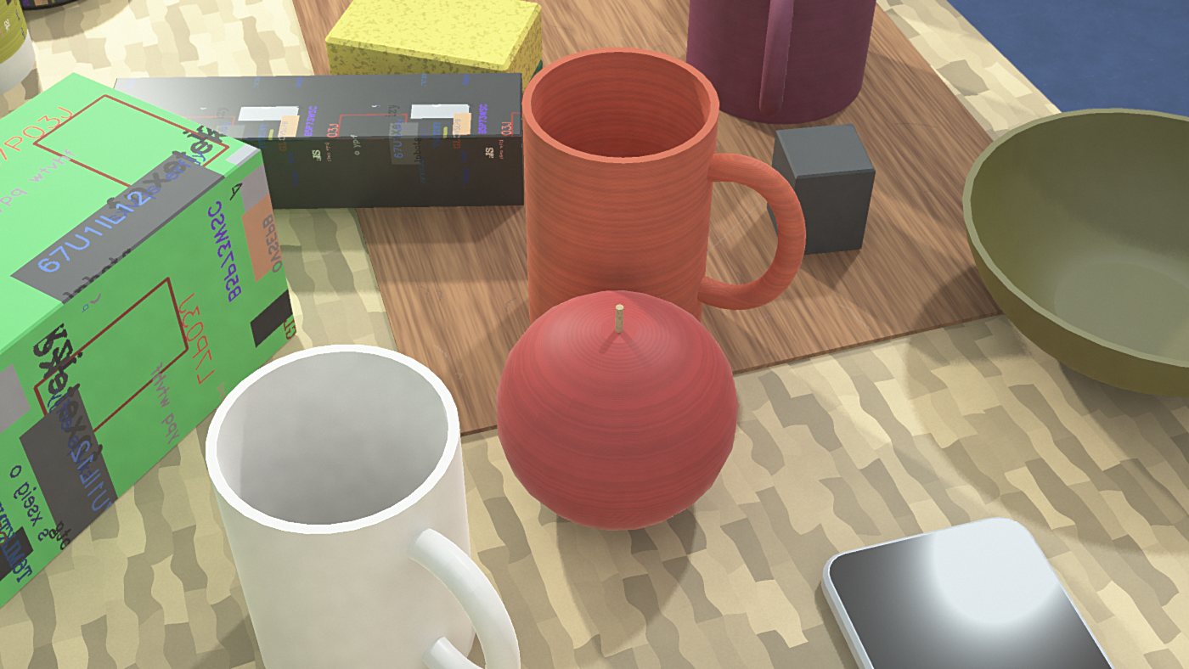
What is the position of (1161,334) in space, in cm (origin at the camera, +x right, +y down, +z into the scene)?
(22.3, 0.0, 55.7)

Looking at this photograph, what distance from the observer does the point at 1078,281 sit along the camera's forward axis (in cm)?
57.9

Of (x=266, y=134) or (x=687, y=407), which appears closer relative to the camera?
(x=687, y=407)

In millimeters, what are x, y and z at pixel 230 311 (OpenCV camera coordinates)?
(-133, -9, 518)

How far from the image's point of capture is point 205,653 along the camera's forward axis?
1.503ft

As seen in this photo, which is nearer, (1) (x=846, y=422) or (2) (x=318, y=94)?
(1) (x=846, y=422)

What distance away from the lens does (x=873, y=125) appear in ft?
2.167

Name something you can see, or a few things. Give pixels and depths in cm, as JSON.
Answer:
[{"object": "mug", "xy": [348, 467], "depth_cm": 45.9}]

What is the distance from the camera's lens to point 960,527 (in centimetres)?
48.6

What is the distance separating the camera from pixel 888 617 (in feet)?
1.509

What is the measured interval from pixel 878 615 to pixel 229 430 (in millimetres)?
214

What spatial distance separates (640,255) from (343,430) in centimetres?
12.5

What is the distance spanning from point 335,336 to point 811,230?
199 millimetres

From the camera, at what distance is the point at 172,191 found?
480mm

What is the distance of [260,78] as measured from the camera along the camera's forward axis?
617 mm

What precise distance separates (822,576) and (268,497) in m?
0.184

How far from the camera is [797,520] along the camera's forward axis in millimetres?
499

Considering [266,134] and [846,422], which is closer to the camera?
[846,422]
